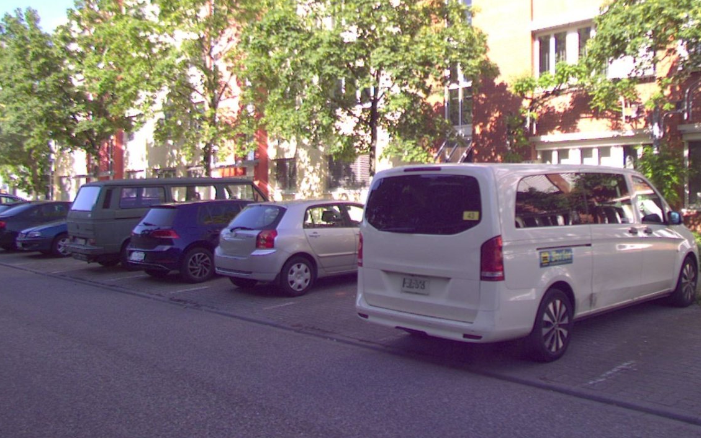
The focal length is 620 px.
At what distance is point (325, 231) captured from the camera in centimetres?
1009

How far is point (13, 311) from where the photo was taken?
30.7 feet

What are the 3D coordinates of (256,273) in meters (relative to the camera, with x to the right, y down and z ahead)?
(-1.36, 0.77, 9.48)

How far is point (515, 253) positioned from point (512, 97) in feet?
45.7

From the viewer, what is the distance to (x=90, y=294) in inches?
435

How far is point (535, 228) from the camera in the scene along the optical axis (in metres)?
5.38

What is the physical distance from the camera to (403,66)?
1449cm

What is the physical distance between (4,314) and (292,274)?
12.5 feet

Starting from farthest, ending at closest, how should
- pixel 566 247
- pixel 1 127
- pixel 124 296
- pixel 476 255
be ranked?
pixel 1 127 > pixel 124 296 > pixel 566 247 > pixel 476 255

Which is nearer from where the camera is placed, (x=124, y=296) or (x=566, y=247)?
(x=566, y=247)

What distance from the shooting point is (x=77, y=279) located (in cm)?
1332

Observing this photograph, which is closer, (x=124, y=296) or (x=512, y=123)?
(x=124, y=296)

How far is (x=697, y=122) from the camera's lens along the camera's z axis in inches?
603

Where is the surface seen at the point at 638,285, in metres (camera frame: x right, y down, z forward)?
(3.29, 0.74, 6.77)

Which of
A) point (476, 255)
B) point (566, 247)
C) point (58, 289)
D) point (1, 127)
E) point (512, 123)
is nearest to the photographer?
point (476, 255)

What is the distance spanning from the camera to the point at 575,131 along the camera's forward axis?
18.0 m

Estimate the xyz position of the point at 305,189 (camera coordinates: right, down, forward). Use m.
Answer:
(-1.87, -1.30, 27.70)

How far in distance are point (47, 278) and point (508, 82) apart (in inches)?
546

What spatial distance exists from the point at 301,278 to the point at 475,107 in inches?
506

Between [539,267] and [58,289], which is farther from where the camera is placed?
[58,289]

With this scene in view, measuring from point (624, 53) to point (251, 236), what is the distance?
7125mm

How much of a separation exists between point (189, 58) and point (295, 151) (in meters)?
7.14

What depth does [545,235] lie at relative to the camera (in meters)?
5.45
